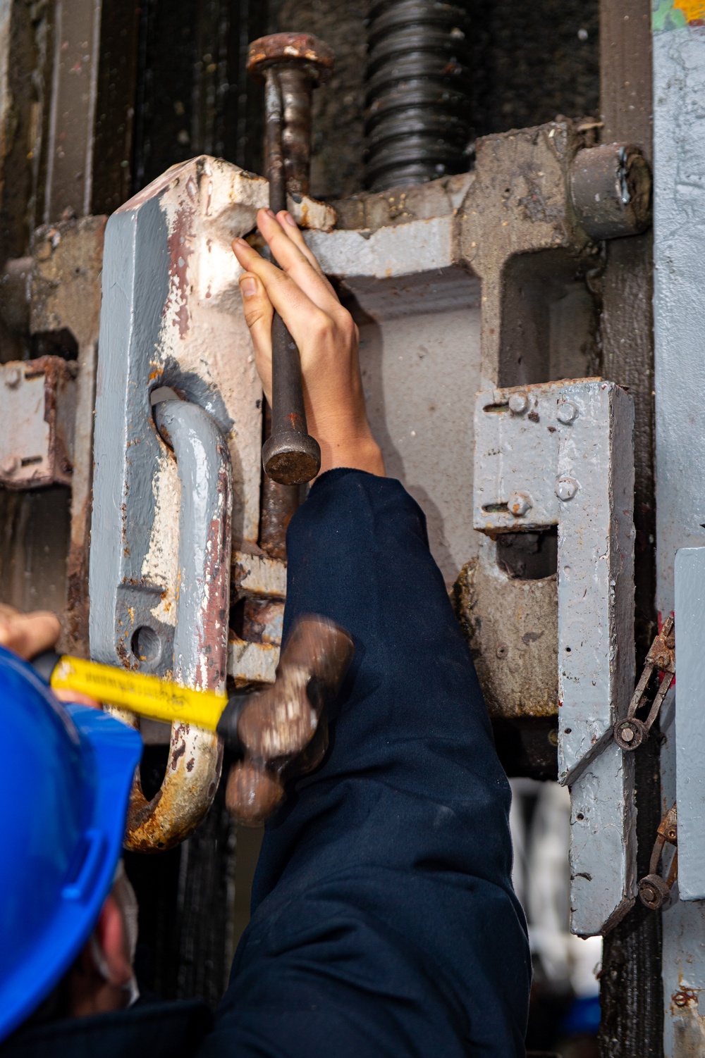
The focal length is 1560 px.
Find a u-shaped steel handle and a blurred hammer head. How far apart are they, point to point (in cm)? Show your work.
U-shaped steel handle: at (192, 625), depth ≈ 113.4 cm
Blurred hammer head: at (286, 720), depth ≈ 97.1 cm
Gap in the image plane ≈ 9.0 cm
Depth gap = 113.4 - 97.1 = 16.3 cm
Distance = sqrt(gap in the image plane^2 + depth gap^2) = sqrt(9.0^2 + 16.3^2) = 18.6 cm
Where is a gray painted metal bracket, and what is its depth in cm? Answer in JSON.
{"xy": [596, 599], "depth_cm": 107.8}
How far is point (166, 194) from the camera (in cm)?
117.6
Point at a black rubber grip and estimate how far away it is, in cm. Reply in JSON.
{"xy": [232, 723], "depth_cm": 97.7}
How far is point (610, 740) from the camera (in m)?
1.083
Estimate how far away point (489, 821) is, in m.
0.997
